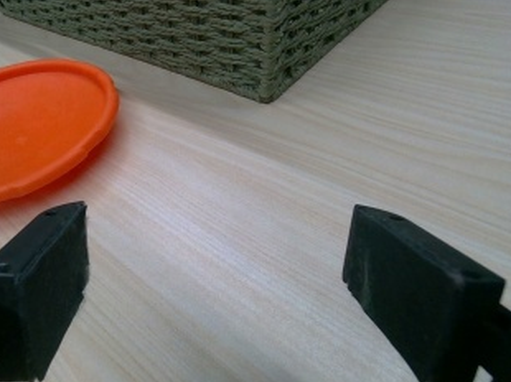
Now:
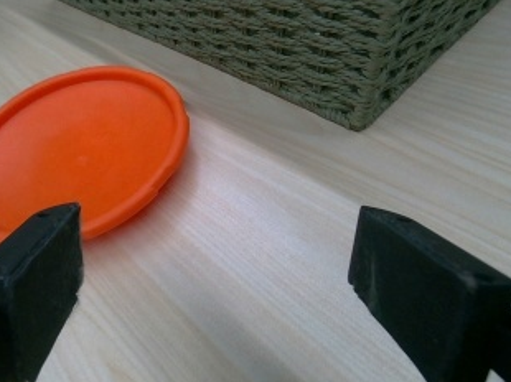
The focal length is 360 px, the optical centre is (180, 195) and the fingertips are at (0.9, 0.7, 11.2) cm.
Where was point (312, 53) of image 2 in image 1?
[221, 36]
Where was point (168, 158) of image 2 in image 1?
[98, 124]
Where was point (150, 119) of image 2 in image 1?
[85, 102]
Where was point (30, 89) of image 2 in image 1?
out of view
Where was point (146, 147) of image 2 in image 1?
[80, 123]
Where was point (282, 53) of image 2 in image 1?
[199, 39]
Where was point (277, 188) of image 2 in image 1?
[198, 150]
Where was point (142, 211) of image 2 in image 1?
[73, 173]
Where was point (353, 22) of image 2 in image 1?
[247, 4]
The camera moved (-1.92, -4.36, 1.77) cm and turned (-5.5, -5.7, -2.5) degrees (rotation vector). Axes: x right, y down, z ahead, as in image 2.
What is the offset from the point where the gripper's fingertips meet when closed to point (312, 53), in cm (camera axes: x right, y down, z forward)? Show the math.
In image 1: (221, 36)
Lens distortion: small
Without the rotation = (221, 36) rotated by (5.5, 5.7, 2.5) degrees = (269, -8)
Disparity in y = -8 - 53 = -61 px
Pixels from centre = -8 - 195 = -203 px
Depth = (focal length * move down - pixels from centre * move ahead) / disparity = (360 * (-4.36) - (-203) * 1.77) / (-61) = (-1569.6 - (-359.31)) / (-61) = -1210.29 / (-61) = 19.8 cm
Right of the camera = (x - centre x) * depth / focal length = (312 - 180) * 19.8 / 360 = 7.3 cm
Down from the camera = (y - centre y) * depth / focal length = (53 - 195) * 19.8 / 360 = -7.8 cm
Offset = (right, down, depth) - fingertips = (7.3, -7.8, 19.8) - (0.9, 0.7, 11.2) = (6.4, -8.5, 8.6) cm
Would the fingertips close on that exact spot? no
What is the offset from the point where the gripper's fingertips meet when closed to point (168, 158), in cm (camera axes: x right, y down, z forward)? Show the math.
In image 1: (98, 124)
Lens distortion: small
Without the rotation = (98, 124) rotated by (5.5, 5.7, 2.5) degrees = (137, 86)
Disparity in y = 86 - 158 = -72 px
Pixels from centre = 86 - 195 = -109 px
Depth = (focal length * move down - pixels from centre * move ahead) / disparity = (360 * (-4.36) - (-109) * 1.77) / (-72) = (-1569.6 - (-192.93)) / (-72) = -1376.67 / (-72) = 19.1 cm
Right of the camera = (x - centre x) * depth / focal length = (168 - 180) * 19.1 / 360 = -0.6 cm
Down from the camera = (y - centre y) * depth / focal length = (158 - 195) * 19.1 / 360 = -2.0 cm
Offset = (right, down, depth) - fingertips = (-0.6, -2.0, 19.1) - (0.9, 0.7, 11.2) = (-1.5, -2.7, 7.9) cm
Would the fingertips close on that exact spot? no
